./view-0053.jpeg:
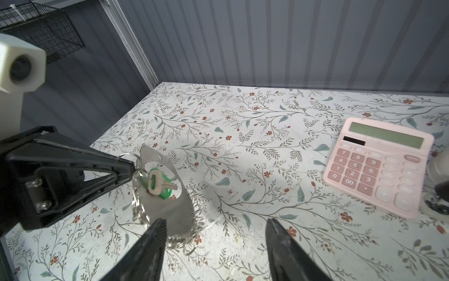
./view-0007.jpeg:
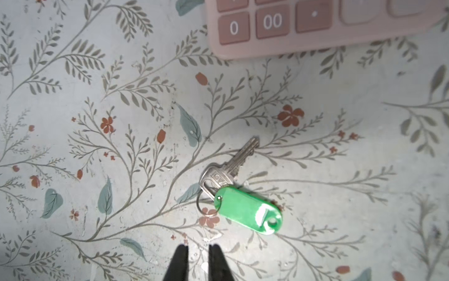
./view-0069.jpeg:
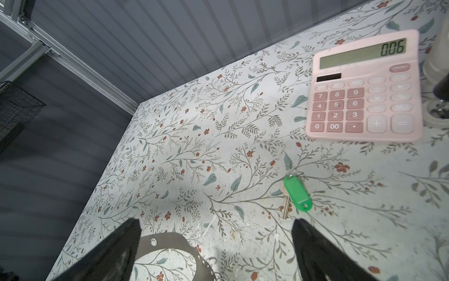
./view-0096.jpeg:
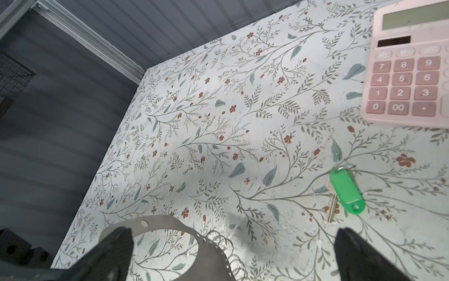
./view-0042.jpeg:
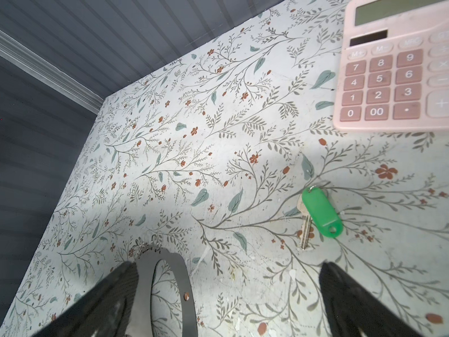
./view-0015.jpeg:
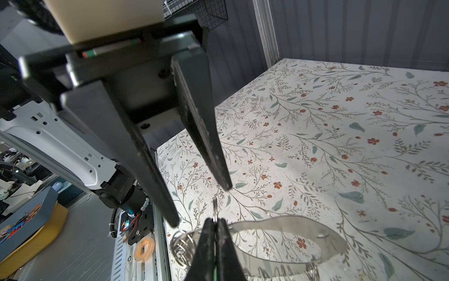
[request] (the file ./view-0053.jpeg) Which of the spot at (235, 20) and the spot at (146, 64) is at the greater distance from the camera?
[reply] spot at (146, 64)
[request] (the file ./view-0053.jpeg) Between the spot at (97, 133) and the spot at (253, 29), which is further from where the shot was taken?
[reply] spot at (97, 133)
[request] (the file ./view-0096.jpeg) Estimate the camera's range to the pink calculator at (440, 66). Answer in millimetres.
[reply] 207
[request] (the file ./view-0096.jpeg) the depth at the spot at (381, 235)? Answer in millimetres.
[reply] 209
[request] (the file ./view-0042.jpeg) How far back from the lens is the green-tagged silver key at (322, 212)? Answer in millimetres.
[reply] 180
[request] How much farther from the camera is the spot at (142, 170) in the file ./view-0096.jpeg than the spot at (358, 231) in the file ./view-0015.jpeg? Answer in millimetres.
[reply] 301
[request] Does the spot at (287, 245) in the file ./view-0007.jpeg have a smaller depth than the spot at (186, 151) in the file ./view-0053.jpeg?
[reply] Yes
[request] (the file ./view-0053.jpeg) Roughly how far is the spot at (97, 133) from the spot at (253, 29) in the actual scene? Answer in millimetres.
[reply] 709
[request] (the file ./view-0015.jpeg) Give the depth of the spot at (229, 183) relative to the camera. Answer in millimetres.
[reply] 93
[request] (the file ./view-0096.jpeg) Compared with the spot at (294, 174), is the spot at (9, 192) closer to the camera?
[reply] No
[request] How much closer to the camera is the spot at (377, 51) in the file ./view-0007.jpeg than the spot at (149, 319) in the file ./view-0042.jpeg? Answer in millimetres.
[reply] 119
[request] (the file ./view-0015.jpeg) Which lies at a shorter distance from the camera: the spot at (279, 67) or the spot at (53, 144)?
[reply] spot at (53, 144)
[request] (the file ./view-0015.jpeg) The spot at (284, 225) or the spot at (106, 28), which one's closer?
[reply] spot at (106, 28)
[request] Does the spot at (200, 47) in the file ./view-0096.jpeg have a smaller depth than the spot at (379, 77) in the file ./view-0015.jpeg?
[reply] No
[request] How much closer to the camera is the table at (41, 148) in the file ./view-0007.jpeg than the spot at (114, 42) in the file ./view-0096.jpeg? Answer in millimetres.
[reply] 583
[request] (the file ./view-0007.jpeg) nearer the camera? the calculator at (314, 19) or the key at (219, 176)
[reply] calculator
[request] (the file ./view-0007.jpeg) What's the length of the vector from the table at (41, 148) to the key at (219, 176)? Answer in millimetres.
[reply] 164
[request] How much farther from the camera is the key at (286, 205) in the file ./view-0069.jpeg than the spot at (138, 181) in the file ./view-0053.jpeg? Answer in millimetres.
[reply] 68
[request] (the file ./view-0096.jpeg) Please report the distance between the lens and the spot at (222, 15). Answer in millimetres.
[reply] 538
